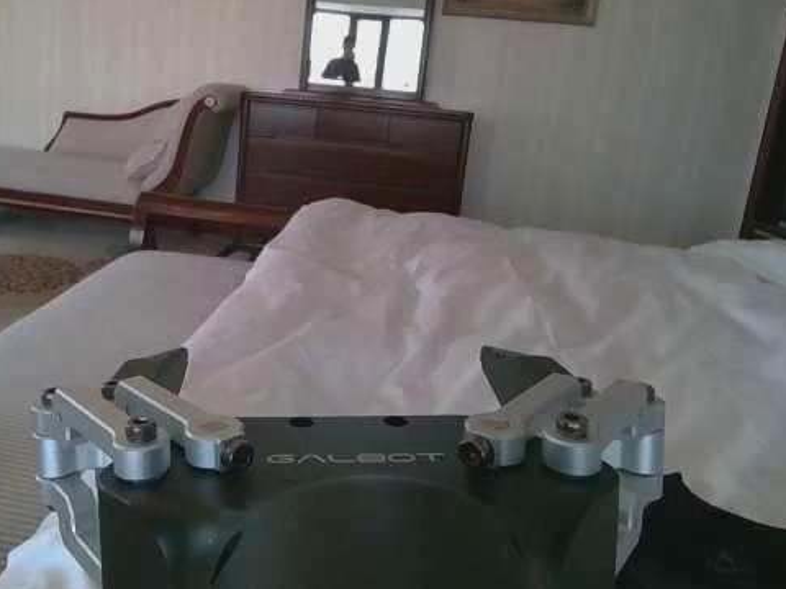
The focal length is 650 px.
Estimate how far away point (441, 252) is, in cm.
130.3
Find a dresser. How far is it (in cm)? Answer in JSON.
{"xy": [310, 146], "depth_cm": 322.3}
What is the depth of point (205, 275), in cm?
161.6
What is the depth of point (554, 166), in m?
3.52
